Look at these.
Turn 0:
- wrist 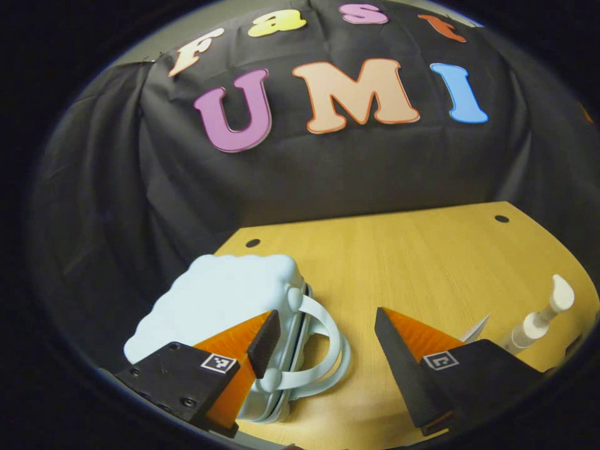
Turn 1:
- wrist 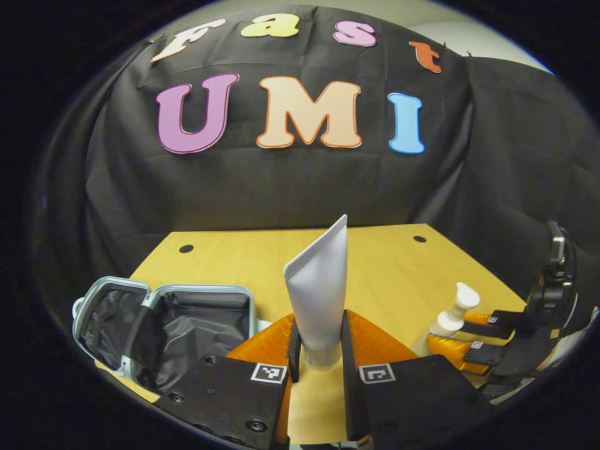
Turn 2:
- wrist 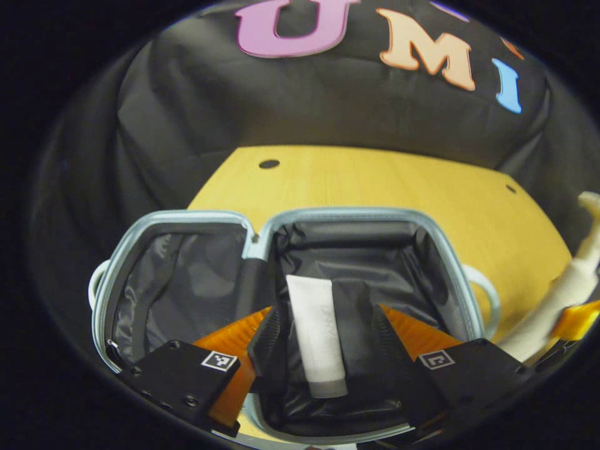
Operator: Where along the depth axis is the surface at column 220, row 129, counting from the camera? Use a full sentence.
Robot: The surface at column 220, row 129 has a depth from the camera of 20.5 inches.
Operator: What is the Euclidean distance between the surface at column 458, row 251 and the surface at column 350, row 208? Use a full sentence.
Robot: In the real scene, the surface at column 458, row 251 and the surface at column 350, row 208 are separated by 9.3 inches, point to point.
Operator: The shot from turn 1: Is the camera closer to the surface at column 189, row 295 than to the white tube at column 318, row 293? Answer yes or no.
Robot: no
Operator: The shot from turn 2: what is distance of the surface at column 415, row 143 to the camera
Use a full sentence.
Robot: From the lens, the surface at column 415, row 143 is about 20.1 inches away.
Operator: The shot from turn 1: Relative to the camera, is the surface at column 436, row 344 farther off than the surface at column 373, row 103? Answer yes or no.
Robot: no
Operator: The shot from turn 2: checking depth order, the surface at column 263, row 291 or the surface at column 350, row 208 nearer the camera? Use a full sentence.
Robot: Between the surface at column 263, row 291 and the surface at column 350, row 208, the one closer to the camera is the surface at column 263, row 291.
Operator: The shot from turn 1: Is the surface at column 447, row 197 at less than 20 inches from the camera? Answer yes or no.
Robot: no
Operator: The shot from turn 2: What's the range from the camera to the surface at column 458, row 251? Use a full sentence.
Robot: The camera is separated from the surface at column 458, row 251 by 10.9 inches.
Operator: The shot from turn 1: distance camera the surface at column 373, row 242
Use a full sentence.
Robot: The range from the camera to the surface at column 373, row 242 is 25.3 inches.
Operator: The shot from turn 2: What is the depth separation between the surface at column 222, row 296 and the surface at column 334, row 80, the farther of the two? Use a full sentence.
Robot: The surface at column 334, row 80 is farther from the camera than the surface at column 222, row 296 by 7.0 inches.
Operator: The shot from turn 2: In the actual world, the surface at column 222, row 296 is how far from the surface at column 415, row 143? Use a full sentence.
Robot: Between the surface at column 222, row 296 and the surface at column 415, row 143, the distance is 26.4 inches.
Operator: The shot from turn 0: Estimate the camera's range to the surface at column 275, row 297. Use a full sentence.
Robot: Looking through the camera, the surface at column 275, row 297 is about 8.5 inches away.
